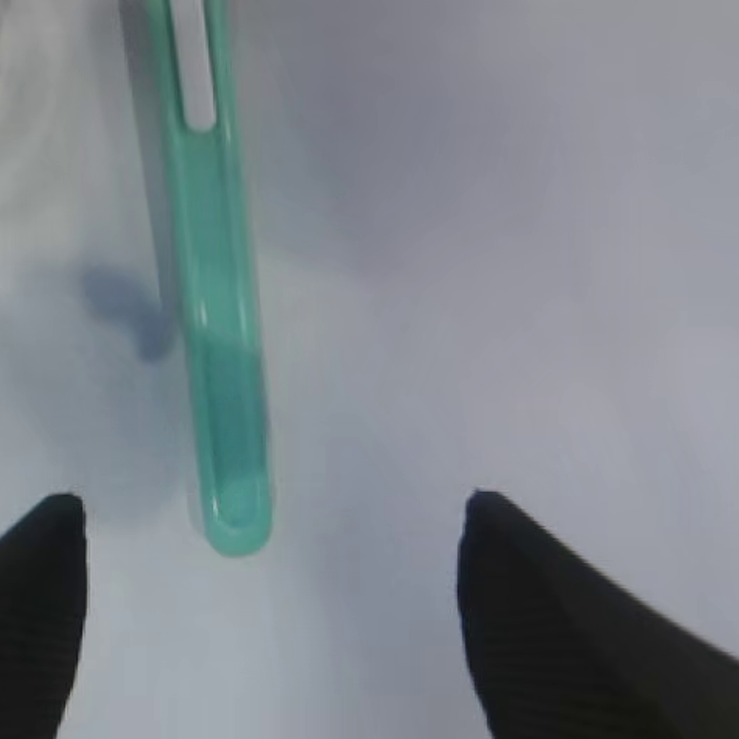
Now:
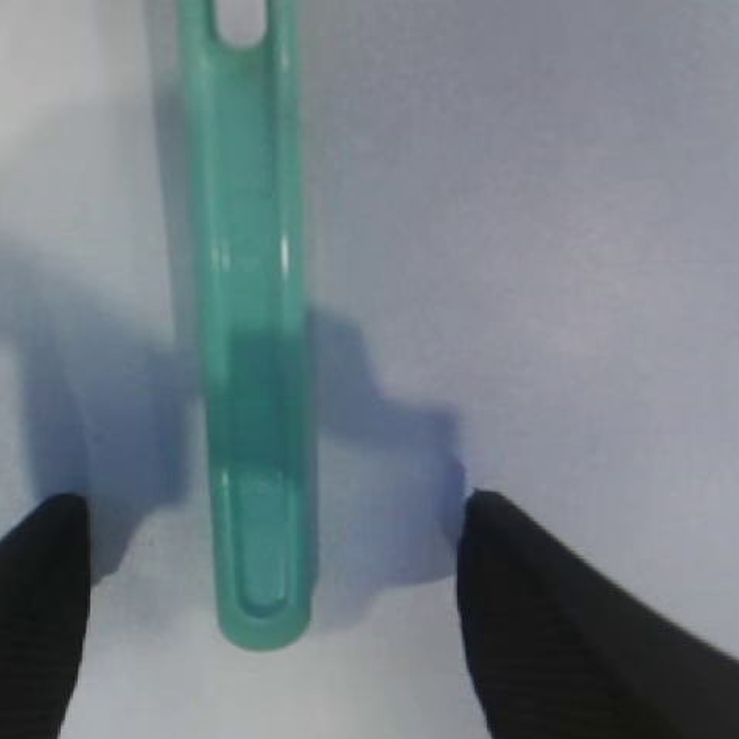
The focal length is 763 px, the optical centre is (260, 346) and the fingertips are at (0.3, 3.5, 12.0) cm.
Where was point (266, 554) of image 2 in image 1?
[238, 477]
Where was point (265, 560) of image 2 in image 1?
[237, 482]
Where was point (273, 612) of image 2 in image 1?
[244, 520]
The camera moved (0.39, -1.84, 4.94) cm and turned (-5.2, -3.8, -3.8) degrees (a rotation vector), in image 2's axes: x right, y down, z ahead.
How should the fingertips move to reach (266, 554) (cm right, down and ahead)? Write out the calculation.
Same point in image 1: (238, 477)
Lens distortion: small
Corrected for the turn = (238, 477) rotated by (5.2, 3.8, 3.8) degrees = (282, 407)
Disparity in y = 407 - 554 = -147 px
Pixels from centre = 407 - 346 = 61 px
Depth = (focal length × move down - pixels from centre × move ahead) / disparity = (763 × (-1.84) - 61 × 4.94) / (-147) = (-1403.92 - 301.34) / (-147) = -1705.26 / (-147) = 11.6 cm
Right of the camera = (x - centre x) × depth / focal length = (266 - 260) × 11.6 / 763 = 0.1 cm
Down from the camera = (y - centre y) × depth / focal length = (554 - 346) × 11.6 / 763 = 3.2 cm
From the fingertips = (right, down, depth) - fingertips = (0.1, 3.2, 11.6) - (0.3, 3.5, 12.0) = (-0.2, -0.3, -0.4) cm
If I closed now, would that point be between the fingertips? yes
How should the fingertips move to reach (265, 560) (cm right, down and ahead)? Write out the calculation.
Same point in image 1: (237, 482)
Lens distortion: small
Corrected for the turn = (237, 482) rotated by (5.2, 3.8, 3.8) degrees = (281, 411)
Disparity in y = 411 - 560 = -149 px
Pixels from centre = 411 - 346 = 65 px
Depth = (focal length × move down - pixels from centre × move ahead) / disparity = (763 × (-1.84) - 65 × 4.94) / (-149) = (-1403.92 - 321.1) / (-149) = -1725.02 / (-149) = 11.6 cm
Right of the camera = (x - centre x) × depth / focal length = (265 - 260) × 11.6 / 763 = 0.1 cm
Down from the camera = (y - centre y) × depth / focal length = (560 - 346) × 11.6 / 763 = 3.3 cm
From the fingertips = (right, down, depth) - fingertips = (0.1, 3.3, 11.6) - (0.3, 3.5, 12.0) = (-0.2, -0.2, -0.4) cm
If I closed now, would that point be between the fingertips? yes
